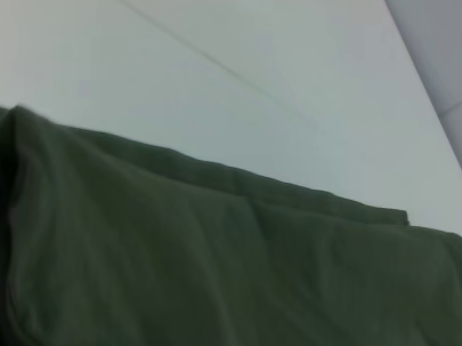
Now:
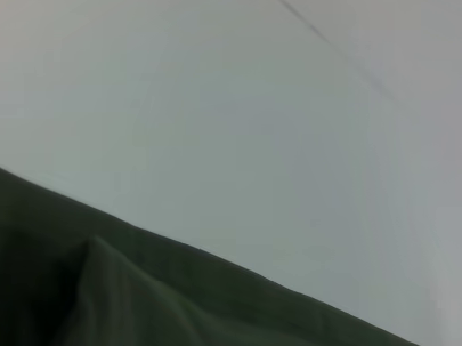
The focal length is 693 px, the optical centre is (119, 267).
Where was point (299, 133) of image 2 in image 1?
[232, 160]
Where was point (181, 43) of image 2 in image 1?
[108, 91]
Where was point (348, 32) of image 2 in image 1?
[256, 71]
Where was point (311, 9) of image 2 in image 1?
[219, 54]
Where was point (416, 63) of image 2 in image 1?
[324, 93]
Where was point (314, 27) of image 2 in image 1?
[225, 69]
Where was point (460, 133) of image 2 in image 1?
[378, 149]
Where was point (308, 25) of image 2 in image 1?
[219, 68]
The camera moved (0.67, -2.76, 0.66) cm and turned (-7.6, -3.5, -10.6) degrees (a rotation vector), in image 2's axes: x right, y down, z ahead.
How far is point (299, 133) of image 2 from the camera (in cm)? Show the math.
In image 1: (232, 160)
Lens distortion: small
With the camera's turn undone = (232, 160) rotated by (7.6, 3.5, 10.6) degrees = (307, 90)
Parallax in y = 90 − 133 = -43 px
Pixels from centre = 90 − 267 = -177 px
Depth = (focal length × move down − pixels from centre × move ahead) / parallax = (693 × (-2.76) − (-177) × 0.66) / (-43) = (-1912.68 − (-116.82)) / (-43) = -1795.86 / (-43) = 41.8 cm
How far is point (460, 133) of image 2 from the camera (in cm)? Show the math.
In image 1: (378, 149)
Lens distortion: small
With the camera's turn undone = (378, 149) rotated by (7.6, 3.5, 10.6) degrees = (463, 105)
Parallax in y = 105 − 133 = -28 px
Pixels from centre = 105 − 267 = -162 px
Depth = (focal length × move down − pixels from centre × move ahead) / parallax = (693 × (-2.76) − (-162) × 0.66) / (-28) = (-1912.68 − (-106.92)) / (-28) = -1805.76 / (-28) = 64.5 cm
